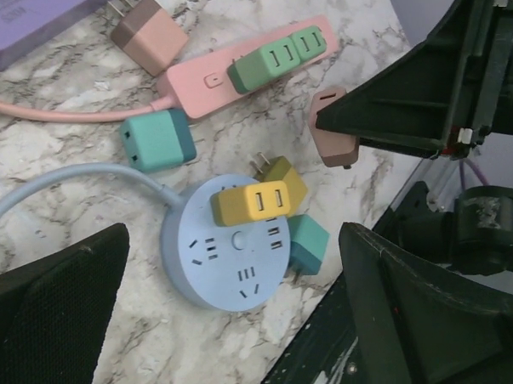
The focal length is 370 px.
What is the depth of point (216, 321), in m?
0.301
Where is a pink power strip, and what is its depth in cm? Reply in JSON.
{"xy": [194, 81], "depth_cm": 29.2}
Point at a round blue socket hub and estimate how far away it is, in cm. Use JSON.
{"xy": [225, 261], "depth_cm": 28.1}
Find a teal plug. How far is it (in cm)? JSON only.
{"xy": [159, 146], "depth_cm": 26.5}
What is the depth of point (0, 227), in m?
0.222
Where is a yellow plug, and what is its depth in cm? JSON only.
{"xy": [257, 201], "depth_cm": 25.4}
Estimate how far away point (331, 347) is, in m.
0.375
